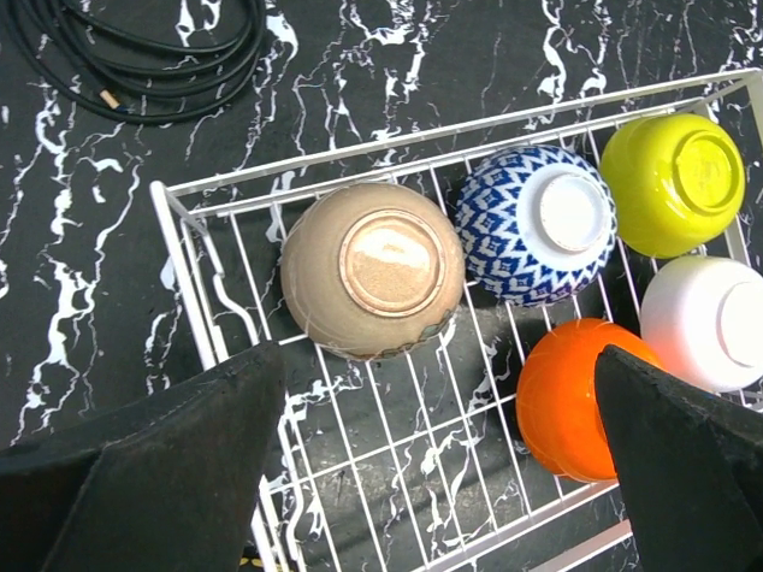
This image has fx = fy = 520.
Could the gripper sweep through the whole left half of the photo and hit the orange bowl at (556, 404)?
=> no
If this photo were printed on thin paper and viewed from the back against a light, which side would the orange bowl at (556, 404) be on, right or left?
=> left
